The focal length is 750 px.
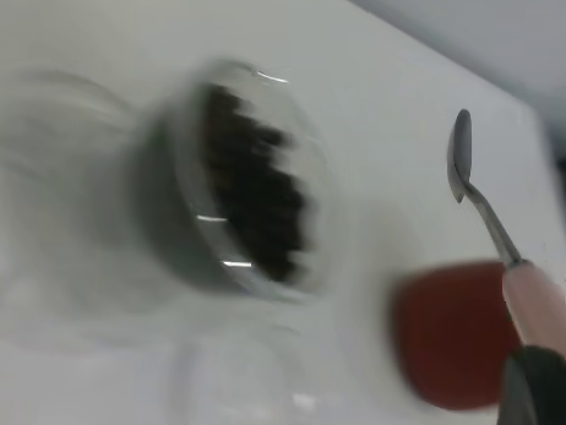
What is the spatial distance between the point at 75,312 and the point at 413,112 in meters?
0.388

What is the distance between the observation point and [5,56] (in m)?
0.284

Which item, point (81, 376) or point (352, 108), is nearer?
point (81, 376)

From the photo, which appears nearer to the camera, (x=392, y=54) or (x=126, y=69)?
(x=126, y=69)

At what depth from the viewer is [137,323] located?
11.86 inches

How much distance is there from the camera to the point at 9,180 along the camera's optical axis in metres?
0.271

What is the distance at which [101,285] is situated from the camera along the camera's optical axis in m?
0.291

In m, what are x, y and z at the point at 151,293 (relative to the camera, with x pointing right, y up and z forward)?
(-0.054, -0.034, 0.311)

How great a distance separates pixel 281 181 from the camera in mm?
281

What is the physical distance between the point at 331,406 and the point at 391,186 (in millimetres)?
188

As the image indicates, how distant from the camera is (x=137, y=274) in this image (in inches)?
12.13

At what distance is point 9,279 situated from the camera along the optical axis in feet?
0.853

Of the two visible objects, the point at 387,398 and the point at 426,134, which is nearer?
the point at 387,398

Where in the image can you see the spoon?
(484,208)

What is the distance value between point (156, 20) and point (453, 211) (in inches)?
13.27

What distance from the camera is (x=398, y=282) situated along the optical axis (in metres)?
0.498

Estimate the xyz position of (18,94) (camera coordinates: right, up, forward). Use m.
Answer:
(-0.098, 0.044, 0.285)

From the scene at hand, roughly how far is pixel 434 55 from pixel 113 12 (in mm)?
399
